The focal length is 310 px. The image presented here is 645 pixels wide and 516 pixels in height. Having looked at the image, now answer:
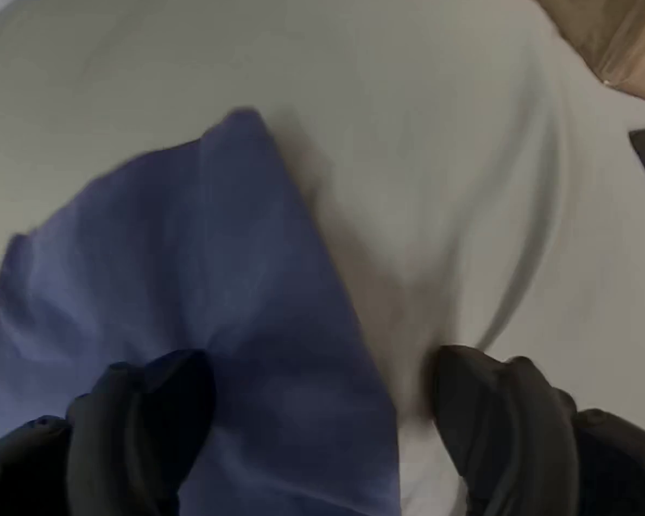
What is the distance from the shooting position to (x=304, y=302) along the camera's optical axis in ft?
0.345

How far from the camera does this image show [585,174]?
0.111 metres

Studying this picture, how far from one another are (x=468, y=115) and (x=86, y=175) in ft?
0.606

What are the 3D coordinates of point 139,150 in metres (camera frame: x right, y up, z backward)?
(-0.085, 0.048, -0.120)

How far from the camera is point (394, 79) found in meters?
0.124

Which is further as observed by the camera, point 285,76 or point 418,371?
point 285,76

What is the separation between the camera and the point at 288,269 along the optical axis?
10.3cm

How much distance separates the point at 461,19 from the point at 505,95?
0.220 ft

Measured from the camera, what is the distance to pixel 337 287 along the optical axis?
10.3 centimetres

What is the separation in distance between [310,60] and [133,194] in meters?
0.104

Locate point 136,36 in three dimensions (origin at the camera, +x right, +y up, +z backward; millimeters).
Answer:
(-127, 145, -145)

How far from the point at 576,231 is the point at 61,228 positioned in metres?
0.237

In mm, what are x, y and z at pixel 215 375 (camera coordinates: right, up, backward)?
(-40, -46, -109)

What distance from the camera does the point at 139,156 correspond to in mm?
118

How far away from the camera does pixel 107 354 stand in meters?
0.111

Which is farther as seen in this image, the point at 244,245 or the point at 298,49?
the point at 298,49

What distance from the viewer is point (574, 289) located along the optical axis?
3.90 inches

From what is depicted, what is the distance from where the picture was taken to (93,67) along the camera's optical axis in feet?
0.460

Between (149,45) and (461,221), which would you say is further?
(149,45)

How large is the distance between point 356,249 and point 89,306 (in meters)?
0.116

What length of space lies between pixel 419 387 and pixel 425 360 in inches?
0.48
